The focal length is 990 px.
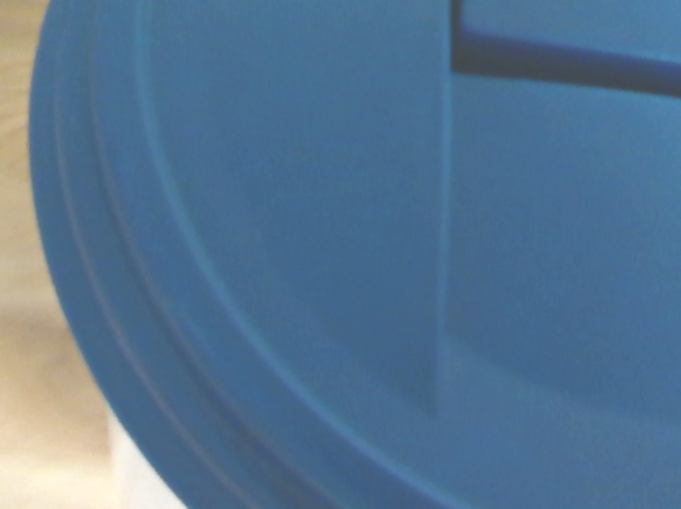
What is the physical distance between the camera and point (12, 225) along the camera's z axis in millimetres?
399

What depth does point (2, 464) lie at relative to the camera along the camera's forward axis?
0.371 meters

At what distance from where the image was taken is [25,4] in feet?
1.402

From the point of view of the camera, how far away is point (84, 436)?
0.381 m

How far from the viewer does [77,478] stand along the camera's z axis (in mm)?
376

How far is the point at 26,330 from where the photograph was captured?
0.387m

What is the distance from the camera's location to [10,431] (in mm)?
375
